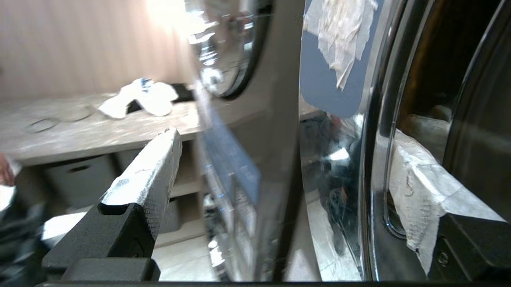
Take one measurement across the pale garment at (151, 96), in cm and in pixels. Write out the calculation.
Physical span ≈ 35.2 cm
Endpoints: (107, 99), (177, 95)
Span in the image = √((177 − 107)² + (99 − 95)²) = 70 px
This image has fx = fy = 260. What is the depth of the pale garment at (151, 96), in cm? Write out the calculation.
Distance = focal length × physical span / span in the image = 260 × 35.2 / 70 = 130.7 cm
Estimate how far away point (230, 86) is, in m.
0.45
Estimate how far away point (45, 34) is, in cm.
122.4
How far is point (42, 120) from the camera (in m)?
1.24
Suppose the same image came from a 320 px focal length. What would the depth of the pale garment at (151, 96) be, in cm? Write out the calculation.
Distance = focal length × physical span / span in the image = 320 × 35.2 / 70 = 160.9 cm
